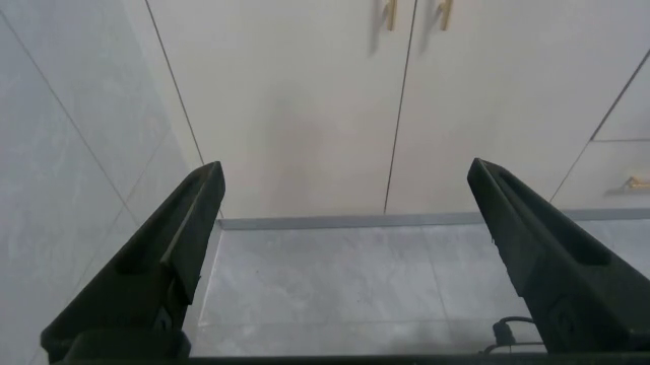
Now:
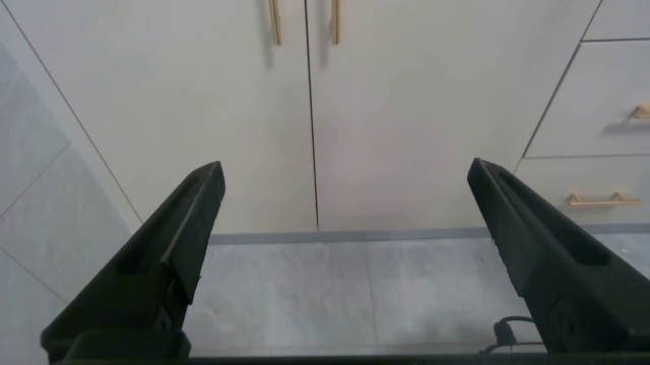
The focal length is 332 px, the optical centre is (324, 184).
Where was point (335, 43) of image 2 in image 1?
[443, 29]
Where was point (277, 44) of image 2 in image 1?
[390, 30]
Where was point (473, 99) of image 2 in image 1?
[553, 83]
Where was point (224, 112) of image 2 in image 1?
[324, 95]
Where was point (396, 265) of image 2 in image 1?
[455, 247]
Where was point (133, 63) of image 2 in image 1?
[248, 48]
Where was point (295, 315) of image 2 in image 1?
[365, 295]
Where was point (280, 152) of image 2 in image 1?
[367, 135]
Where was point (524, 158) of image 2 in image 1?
[593, 141]
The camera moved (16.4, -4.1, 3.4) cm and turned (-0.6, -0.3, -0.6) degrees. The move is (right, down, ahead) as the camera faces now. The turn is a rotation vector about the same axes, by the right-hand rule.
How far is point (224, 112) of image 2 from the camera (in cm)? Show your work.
In image 1: (324, 95)
Lens distortion: small
Without the rotation = (324, 95) rotated by (0.6, 0.3, 0.6) degrees = (327, 91)
Disparity in x = 327 - 224 = 103 px
Pixels from centre = 327 - 324 = 3 px
Depth = (focal length × move right - pixels from centre × move ahead) / disparity = (332 × 16.4 - 3 × 3.4) / 103 = (5444.8 - 10.2) / 103 = 5434.6 / 103 = 52.8 cm
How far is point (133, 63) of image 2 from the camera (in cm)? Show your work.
In image 1: (248, 48)
Lens distortion: small
Without the rotation = (248, 48) rotated by (0.6, 0.3, 0.6) degrees = (251, 43)
Disparity in x = 251 - 133 = 118 px
Pixels from centre = 251 - 324 = -73 px
Depth = (focal length × move right - pixels from centre × move ahead) / disparity = (332 × 16.4 - (-73) × 3.4) / 118 = (5444.8 - (-248.2)) / 118 = 5693 / 118 = 48.2 cm
